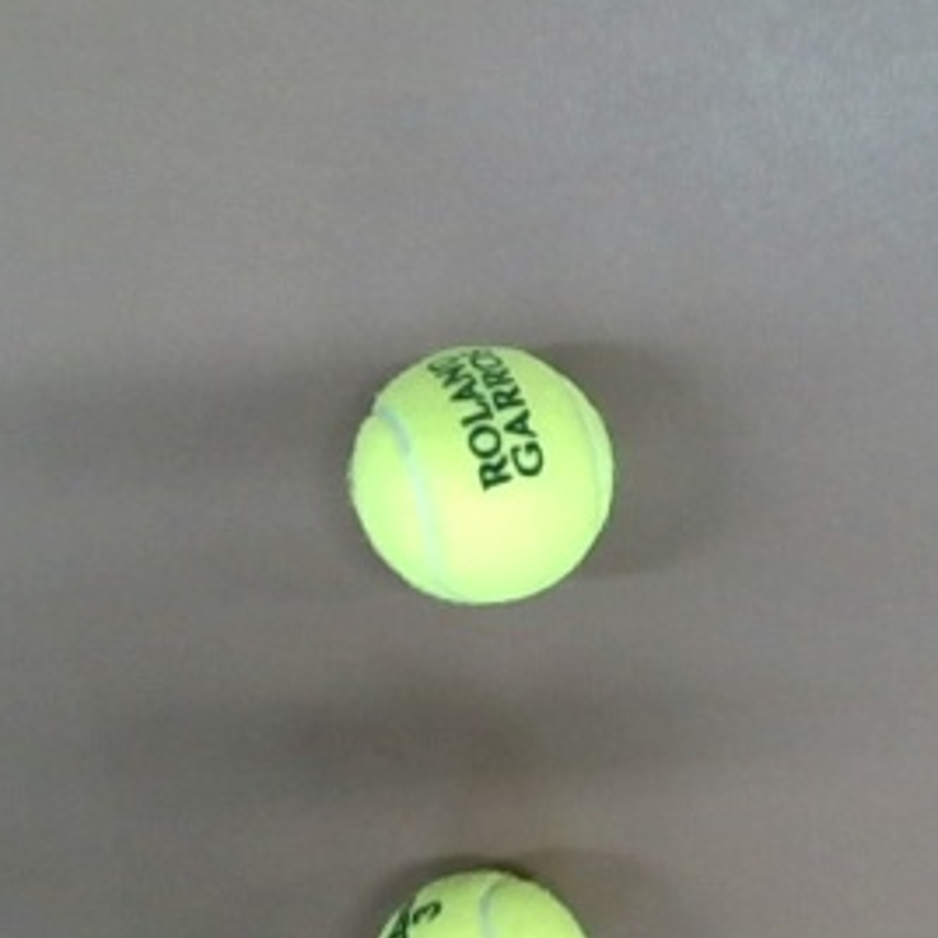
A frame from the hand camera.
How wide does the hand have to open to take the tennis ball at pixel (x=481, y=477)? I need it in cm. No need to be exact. 7 centimeters
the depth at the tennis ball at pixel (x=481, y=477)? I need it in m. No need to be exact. 0.33 meters
